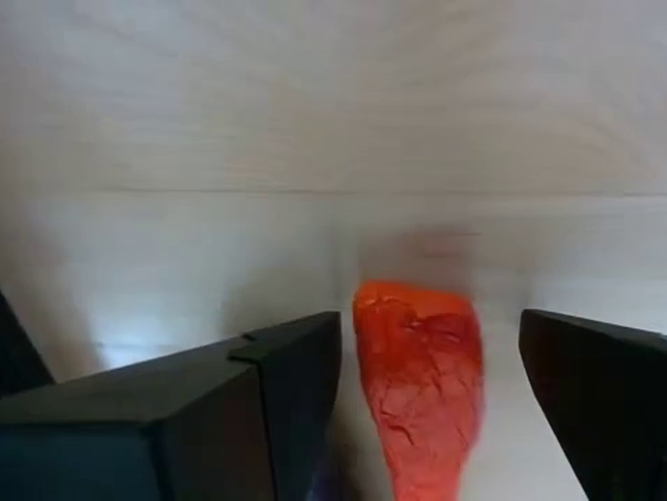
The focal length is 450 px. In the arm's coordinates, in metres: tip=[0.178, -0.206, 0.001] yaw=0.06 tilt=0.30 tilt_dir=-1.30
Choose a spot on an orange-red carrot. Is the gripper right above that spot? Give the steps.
Orange-red carrot: pixel (417, 383)
Spot straight below the gripper: (424, 334)
Offset right in the picture ~ -0.002 m
Offset up in the picture ~ -0.005 m
Picture right, in the arm's axes = (cos(yaw), sin(yaw)) = (cos(0.06), sin(0.06)) = (0.998, 0.060)
Picture up, in the arm's axes = (-sin(yaw), cos(yaw)) = (-0.060, 0.998)
Move = offset right * picture right + offset up * picture up = -0.002 * (0.998, 0.060) + (-0.005) * (-0.060, 0.998) = (-0.002, -0.005) m
Goal = tip + move = (0.178, -0.206) + (-0.002, -0.005) = (0.176, -0.211) m
Length of the move = sqrt((-0.002)**2 + (-0.005)**2) = 0.005 m
Lined up (within 0.02 m)? 0.005 < 0.02, so yes
